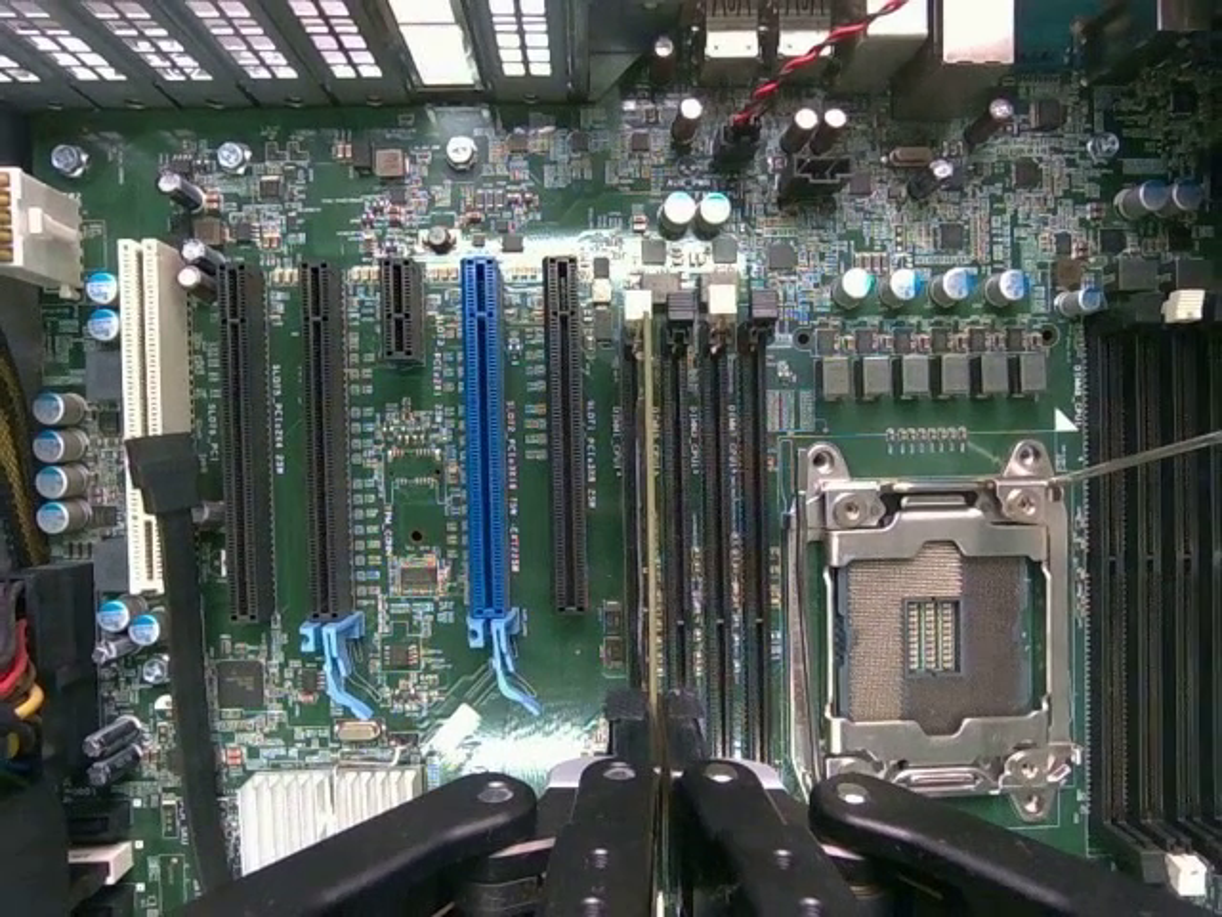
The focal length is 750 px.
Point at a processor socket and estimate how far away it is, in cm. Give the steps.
Pixel: (934, 614)
Opposite edges: (801, 637), (1069, 626)
Apparent size = √((1069 - 801)² + (637 - 626)²) = 268 px
True size ≈ 7.3 cm
Distance from the camera = focal length × true size / apparent size = 750 × 7.3 / 268 = 20.4 cm
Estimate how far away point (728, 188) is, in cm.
19.8
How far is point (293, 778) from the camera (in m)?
0.192
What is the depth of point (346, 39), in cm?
16.6
